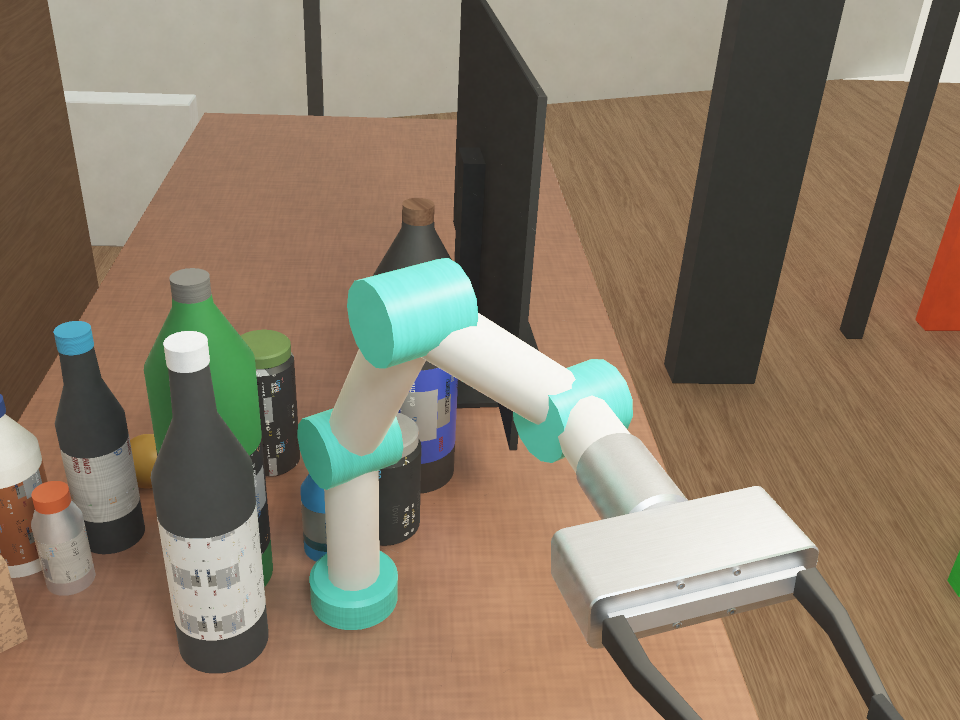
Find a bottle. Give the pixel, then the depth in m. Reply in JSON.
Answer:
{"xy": [96, 446], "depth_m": 0.848}

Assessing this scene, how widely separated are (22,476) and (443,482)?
0.409m

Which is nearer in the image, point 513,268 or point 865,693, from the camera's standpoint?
point 865,693

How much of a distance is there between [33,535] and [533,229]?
518mm

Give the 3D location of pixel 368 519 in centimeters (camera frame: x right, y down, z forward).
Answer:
(-9.4, 13.5, 80.4)

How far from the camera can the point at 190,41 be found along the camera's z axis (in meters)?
3.743

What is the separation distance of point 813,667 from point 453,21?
10.743 ft

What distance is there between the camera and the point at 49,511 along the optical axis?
32.29 inches

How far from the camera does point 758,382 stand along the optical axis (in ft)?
8.122

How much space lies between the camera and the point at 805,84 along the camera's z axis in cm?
205.8

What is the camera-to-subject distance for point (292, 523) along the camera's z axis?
96.1 centimetres

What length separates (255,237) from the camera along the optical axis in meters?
1.544

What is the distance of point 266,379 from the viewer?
95.2 cm

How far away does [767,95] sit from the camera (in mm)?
2065

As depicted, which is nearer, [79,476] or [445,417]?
[79,476]

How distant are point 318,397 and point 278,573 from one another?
301 millimetres

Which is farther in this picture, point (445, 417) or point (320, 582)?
point (445, 417)

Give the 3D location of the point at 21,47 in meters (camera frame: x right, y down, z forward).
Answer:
(-0.882, -0.601, 1.827)
